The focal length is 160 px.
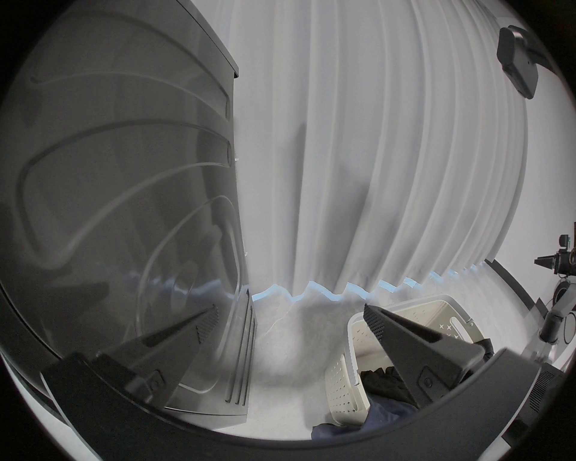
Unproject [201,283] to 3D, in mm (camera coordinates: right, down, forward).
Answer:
(-110, 68, 178)

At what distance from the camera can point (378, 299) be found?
71.4 cm

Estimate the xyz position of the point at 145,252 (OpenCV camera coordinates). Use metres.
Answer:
(-0.106, 0.016, 0.090)

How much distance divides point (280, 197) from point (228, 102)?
0.37 metres

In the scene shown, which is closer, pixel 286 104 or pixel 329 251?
pixel 286 104

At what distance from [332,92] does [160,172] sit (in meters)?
0.55

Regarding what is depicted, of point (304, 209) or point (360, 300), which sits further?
point (360, 300)

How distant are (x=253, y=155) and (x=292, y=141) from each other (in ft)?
0.43

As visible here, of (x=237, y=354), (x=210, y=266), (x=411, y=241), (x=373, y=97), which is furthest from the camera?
(x=411, y=241)

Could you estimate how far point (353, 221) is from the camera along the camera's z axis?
557mm

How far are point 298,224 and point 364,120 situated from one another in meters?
0.41

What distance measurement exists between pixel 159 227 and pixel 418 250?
0.93 metres

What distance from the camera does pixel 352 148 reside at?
467mm

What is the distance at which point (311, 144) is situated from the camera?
424mm

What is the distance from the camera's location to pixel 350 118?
16.72 inches

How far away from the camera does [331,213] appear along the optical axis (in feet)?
1.99

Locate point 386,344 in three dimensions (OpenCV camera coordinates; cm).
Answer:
(5.7, 6.6, 6.8)

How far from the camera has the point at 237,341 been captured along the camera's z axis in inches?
11.95

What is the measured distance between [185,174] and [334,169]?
1.641 feet

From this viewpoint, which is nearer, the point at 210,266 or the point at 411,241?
the point at 210,266

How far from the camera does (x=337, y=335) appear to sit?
0.56 meters

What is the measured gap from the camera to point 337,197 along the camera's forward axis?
1.858 ft

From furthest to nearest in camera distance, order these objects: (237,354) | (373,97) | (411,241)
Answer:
(411,241) → (373,97) → (237,354)
